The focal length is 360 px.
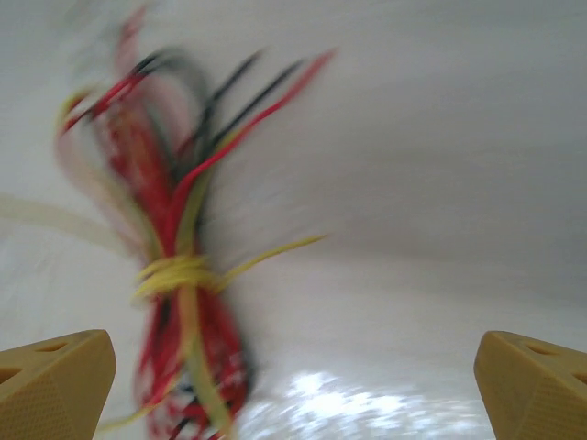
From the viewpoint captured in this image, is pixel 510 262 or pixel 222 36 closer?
pixel 510 262

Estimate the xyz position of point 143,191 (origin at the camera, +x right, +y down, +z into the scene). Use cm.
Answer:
(-7.8, -1.4, 19.1)

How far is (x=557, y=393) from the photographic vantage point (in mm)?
67

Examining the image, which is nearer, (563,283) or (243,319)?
(563,283)

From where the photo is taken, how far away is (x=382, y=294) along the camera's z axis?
0.172 m

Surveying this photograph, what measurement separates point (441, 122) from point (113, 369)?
6.42 inches

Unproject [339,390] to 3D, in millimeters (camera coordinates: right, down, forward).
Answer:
(24, 84, 174)

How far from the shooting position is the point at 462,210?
0.165 metres

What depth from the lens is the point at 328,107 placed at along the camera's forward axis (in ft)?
0.597

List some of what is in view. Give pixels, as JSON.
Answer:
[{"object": "cables", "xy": [179, 220]}]

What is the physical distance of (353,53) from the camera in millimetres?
180

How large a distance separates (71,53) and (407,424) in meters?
0.281

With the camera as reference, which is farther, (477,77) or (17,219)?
(17,219)

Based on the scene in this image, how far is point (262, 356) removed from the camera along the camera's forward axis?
184 mm

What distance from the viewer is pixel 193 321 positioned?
173 millimetres

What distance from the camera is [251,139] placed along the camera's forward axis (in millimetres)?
191

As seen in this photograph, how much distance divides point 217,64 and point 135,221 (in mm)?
100

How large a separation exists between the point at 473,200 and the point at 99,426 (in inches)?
9.29
